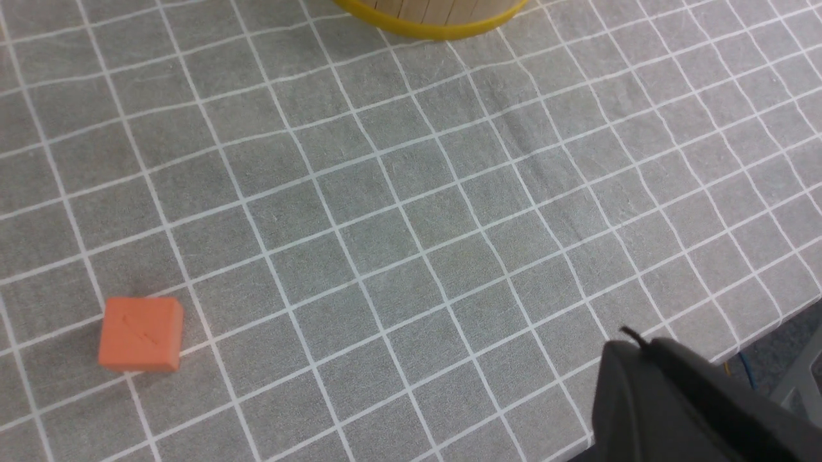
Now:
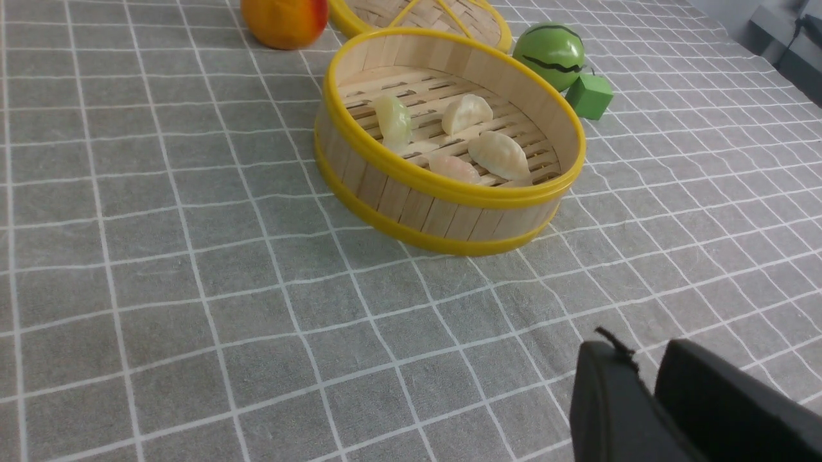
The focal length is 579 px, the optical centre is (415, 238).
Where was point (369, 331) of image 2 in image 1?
[352, 124]
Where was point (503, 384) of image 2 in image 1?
[474, 166]
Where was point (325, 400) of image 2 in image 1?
[318, 187]
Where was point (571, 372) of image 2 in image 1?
[537, 150]
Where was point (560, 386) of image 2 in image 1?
[525, 164]
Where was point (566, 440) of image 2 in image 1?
[525, 209]
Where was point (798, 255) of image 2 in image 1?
[793, 13]
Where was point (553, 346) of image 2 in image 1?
[523, 128]
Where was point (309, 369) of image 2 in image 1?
[301, 162]
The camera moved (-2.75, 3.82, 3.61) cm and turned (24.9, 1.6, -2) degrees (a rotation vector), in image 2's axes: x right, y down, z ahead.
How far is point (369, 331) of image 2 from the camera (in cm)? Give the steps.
In image 1: (352, 124)
Lens distortion: small
With the camera's turn undone = (352, 124) rotated by (-24.9, -1.6, 2) degrees = (334, 377)
Parallax in y = 377 − 331 = 46 px
Pixels from centre = 377 − 238 = 139 px
Depth = (focal length × move down − pixels from centre × move ahead) / parallax = (579 × 3.82 − 139 × 3.61) / 46 = (2211.78 − 501.79) / 46 = 1709.99 / 46 = 37.2 cm
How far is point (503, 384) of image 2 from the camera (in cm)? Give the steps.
In image 1: (474, 166)
Lens distortion: small
With the camera's turn undone = (474, 166) rotated by (-24.9, -1.6, 2) degrees = (458, 426)
Parallax in x = 458 − 503 = -45 px
Pixels from centre = 458 − 415 = 43 px
Depth = (focal length × move right − pixels from centre × move ahead) / parallax = (579 × (-2.75) − 43 × 3.61) / (-45) = (-1592.25 − 155.23) / (-45) = -1747.48 / (-45) = 38.8 cm
